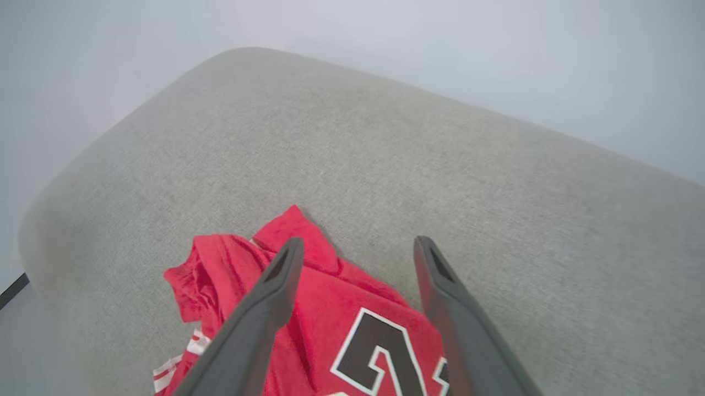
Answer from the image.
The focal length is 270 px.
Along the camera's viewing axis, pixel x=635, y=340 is 0.176 meters out.
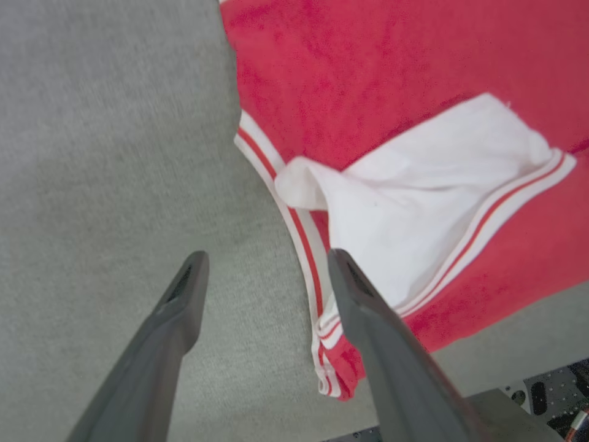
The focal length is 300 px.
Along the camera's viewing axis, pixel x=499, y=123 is 0.181 meters out.
